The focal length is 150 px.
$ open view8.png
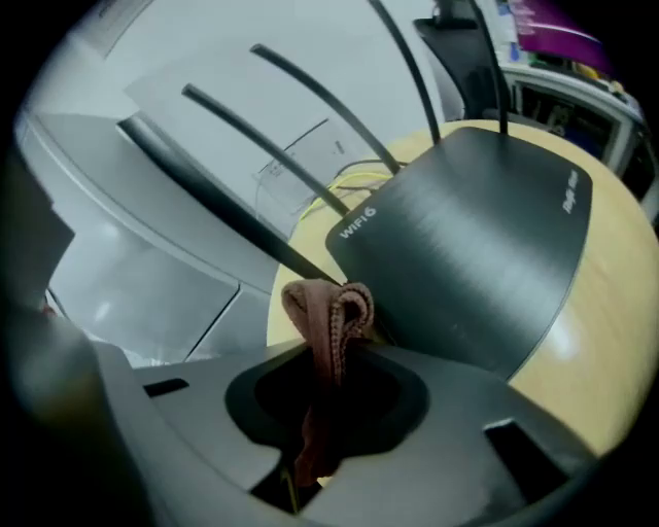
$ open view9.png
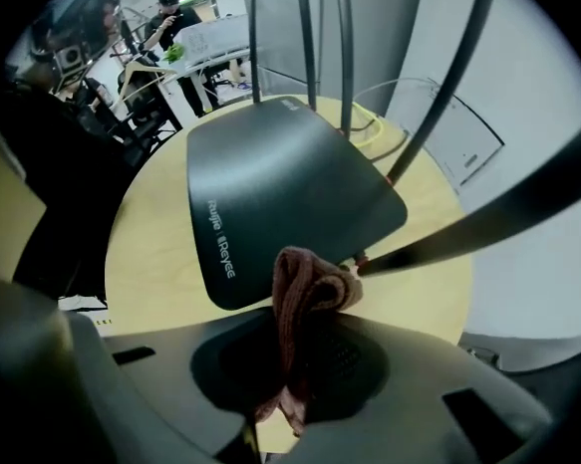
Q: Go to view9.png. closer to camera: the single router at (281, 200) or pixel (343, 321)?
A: pixel (343, 321)
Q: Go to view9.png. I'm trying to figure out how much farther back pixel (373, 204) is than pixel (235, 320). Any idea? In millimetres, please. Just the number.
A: 38
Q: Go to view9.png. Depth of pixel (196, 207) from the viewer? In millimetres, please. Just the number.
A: 125
